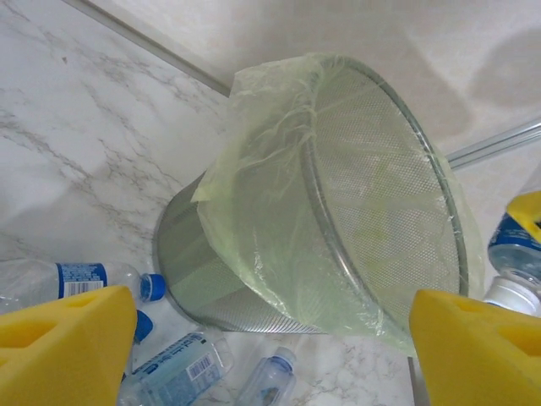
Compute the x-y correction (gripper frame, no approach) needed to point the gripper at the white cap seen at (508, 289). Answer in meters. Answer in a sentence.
Aligning the claw with the white cap seen at (508, 289) in the end effector's frame takes 0.201 meters right and 0.131 meters down.
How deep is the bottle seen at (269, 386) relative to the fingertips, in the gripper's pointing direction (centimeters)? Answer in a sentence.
To be level with the bottle seen at (269, 386), the gripper must still advance 20.5 centimeters.
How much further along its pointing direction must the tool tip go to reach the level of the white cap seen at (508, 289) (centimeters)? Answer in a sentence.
In the pointing direction, the distance still to close between the jaws and the white cap seen at (508, 289) is 14.2 centimeters.
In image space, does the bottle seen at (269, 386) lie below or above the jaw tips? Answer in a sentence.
In the photo, the bottle seen at (269, 386) is below the jaw tips.
